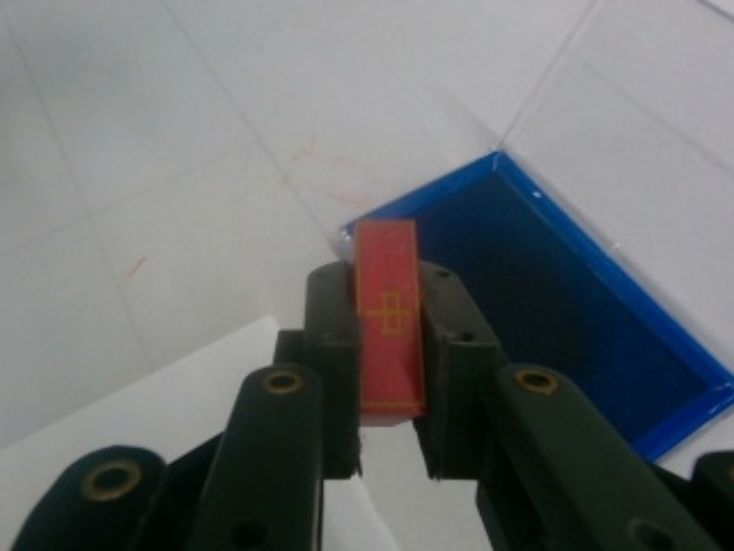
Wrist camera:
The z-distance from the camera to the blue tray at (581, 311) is 19 centimeters.
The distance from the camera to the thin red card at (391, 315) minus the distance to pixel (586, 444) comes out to 3 centimeters.
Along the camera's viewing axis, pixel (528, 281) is 20 centimeters out.
